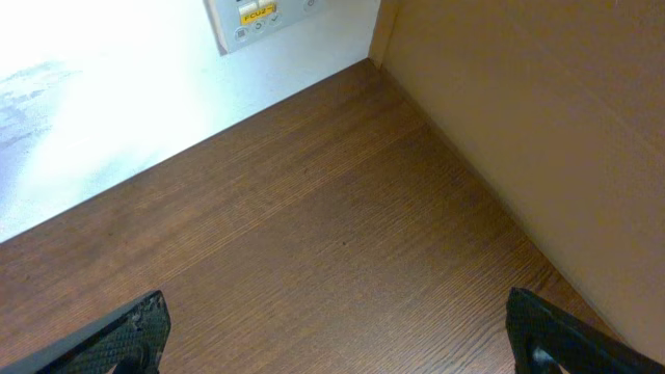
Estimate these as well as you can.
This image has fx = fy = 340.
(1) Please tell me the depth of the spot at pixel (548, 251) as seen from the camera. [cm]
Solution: around 44.4 cm
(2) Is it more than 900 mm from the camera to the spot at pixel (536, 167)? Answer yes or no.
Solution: no
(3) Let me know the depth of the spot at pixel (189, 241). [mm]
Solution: around 413 mm
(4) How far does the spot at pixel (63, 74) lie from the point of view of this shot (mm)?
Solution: around 285 mm
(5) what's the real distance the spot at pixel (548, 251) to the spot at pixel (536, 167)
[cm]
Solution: around 12.4 cm
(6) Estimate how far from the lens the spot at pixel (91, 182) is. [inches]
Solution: around 16.0 in
